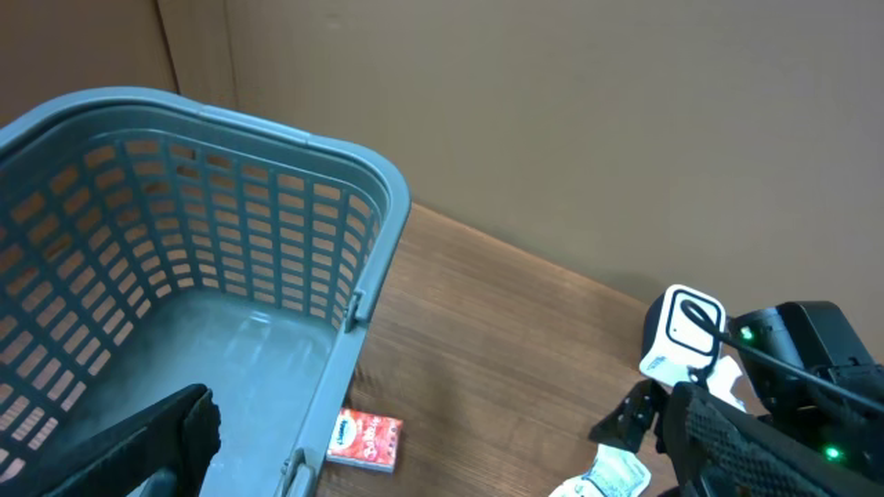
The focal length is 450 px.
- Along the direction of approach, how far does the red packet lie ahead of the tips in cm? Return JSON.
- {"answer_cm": 27.1}
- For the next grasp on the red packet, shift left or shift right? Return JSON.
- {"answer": "left"}
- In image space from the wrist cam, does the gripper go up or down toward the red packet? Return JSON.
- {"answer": "down"}
